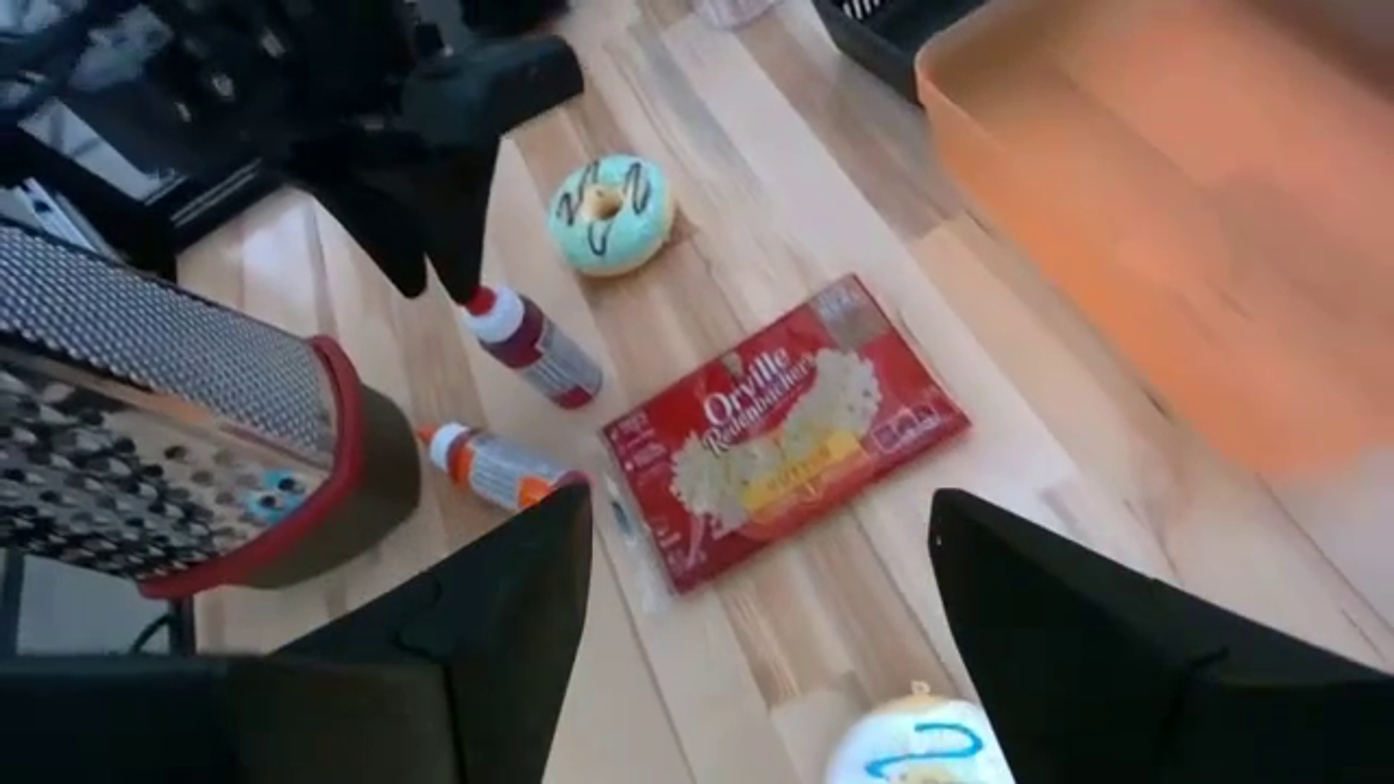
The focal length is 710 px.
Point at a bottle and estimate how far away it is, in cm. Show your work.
Pixel: (519, 336)
Endpoints: (511, 367), (554, 323)
Size in the image = sqrt((554 - 511)^2 + (367 - 323)^2) = 62 px
Actual size: about 3.1 cm
Depth = focal length * actual size / size in the image = 710 * 3.1 / 62 = 35.5 cm
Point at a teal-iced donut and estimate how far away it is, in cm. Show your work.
Pixel: (613, 203)
Endpoints: (561, 249), (666, 179)
Size in the image = sqrt((666 - 561)^2 + (249 - 179)^2) = 126 px
Actual size: about 7.7 cm
Depth = focal length * actual size / size in the image = 710 * 7.7 / 126 = 43.4 cm
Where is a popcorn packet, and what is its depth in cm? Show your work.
Pixel: (815, 406)
Endpoints: (637, 515), (909, 350)
Size in the image = sqrt((909 - 637)^2 + (515 - 350)^2) = 318 px
Actual size: about 16.0 cm
Depth = focal length * actual size / size in the image = 710 * 16.0 / 318 = 35.7 cm
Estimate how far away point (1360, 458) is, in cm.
28.5
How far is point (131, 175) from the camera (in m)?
0.66
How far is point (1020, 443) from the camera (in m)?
0.33
